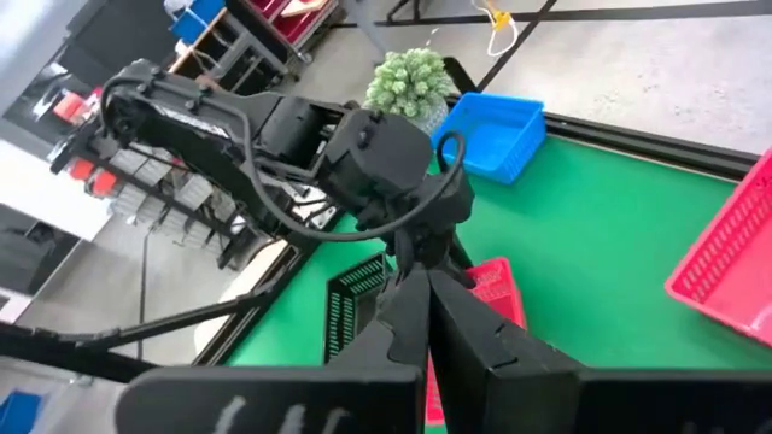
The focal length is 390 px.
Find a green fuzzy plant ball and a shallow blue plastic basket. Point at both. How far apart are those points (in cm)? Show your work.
Green fuzzy plant ball: at (411, 86), depth ≈ 62.3 cm
Shallow blue plastic basket: at (499, 121), depth ≈ 58.5 cm
Offset across the image ≈ 14.5 cm
Depth offset = 62.3 − 58.5 = 3.8 cm
Straight-line distance = √(offset across the image² + depth offset²) = √(14.5² + 3.8²) = 15.0 cm
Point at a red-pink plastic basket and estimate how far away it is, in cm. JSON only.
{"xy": [719, 282], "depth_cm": 32.5}
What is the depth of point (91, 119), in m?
2.281
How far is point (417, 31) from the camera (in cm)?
299.4
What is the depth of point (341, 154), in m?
0.310
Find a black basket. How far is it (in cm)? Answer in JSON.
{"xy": [355, 287], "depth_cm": 59.3}
